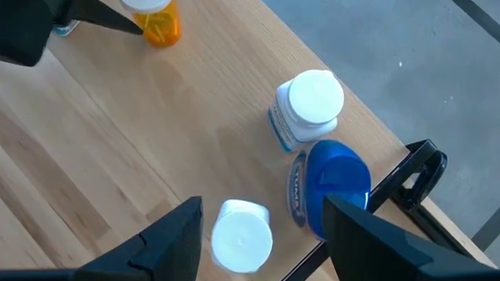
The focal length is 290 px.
If you stood opposite the camera facing the lens, which side is the blue bottle located at <328, 170> on, left or right?
Left
Shifting the gripper to the camera's right: is that moving closer to the blue bottle located at <328, 170>?
Yes
